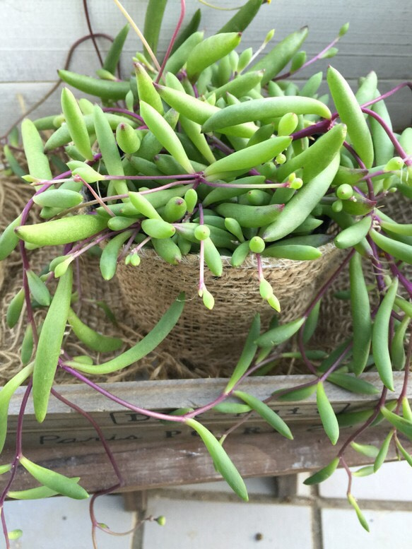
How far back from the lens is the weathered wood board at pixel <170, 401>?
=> Maybe 28.4 cm.
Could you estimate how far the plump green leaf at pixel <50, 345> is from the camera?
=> The camera is 24.1 cm from the plump green leaf at pixel <50, 345>.
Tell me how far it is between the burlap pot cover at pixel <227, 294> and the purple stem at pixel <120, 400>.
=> 5.4 cm or so.
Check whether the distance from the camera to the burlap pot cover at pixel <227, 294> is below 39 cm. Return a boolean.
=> true
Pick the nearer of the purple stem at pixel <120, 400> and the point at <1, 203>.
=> It looks like the purple stem at pixel <120, 400> is nearer.
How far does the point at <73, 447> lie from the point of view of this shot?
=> The camera is 31.2 cm from the point at <73, 447>.
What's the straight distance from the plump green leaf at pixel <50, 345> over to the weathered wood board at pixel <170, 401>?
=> Around 6.2 cm, point to point.
